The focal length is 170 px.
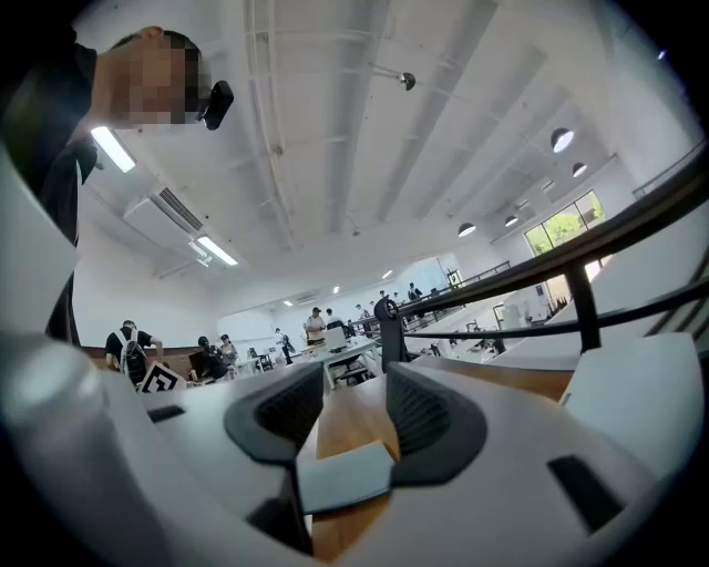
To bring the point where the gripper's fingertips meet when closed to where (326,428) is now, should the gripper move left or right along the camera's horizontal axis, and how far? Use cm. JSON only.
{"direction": "left", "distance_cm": 8.2}

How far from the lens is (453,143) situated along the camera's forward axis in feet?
8.494

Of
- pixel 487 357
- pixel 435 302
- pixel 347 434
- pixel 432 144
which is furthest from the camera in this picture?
pixel 487 357

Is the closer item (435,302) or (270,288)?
(435,302)

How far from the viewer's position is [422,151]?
268.8 centimetres

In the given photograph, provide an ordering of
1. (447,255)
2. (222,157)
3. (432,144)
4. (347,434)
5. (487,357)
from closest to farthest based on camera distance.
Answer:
(347,434) → (222,157) → (432,144) → (487,357) → (447,255)

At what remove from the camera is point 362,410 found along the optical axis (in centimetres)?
50.7

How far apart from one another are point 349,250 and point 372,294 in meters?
1.649

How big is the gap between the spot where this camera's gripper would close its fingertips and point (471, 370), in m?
0.619

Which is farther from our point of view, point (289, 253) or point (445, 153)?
point (289, 253)

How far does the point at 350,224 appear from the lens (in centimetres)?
449.6

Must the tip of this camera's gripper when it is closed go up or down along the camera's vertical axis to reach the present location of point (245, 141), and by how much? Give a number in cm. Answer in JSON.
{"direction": "up", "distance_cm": 187.4}

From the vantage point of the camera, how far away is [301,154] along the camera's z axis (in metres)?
2.161

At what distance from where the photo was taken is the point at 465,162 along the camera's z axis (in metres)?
2.965

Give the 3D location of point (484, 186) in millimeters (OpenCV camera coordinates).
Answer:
(3837, -2816, 3743)

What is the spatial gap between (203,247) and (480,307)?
7494 mm

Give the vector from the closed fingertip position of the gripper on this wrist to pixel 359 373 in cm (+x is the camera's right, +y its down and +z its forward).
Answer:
(5.6, 69.3, 115.9)

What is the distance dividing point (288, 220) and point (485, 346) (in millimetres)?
6267

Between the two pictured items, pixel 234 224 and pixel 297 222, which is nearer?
pixel 234 224

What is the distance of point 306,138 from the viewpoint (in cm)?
194.3

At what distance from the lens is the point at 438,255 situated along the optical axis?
16.614 feet

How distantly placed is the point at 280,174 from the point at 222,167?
88.2cm

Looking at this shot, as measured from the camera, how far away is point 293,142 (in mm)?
1906

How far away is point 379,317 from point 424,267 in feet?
15.434

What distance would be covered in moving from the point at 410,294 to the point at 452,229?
2830 millimetres

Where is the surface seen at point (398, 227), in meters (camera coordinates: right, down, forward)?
(1.410, -1.739, 5.022)

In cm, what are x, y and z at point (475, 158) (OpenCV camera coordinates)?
(286.0, -290.0, 284.9)
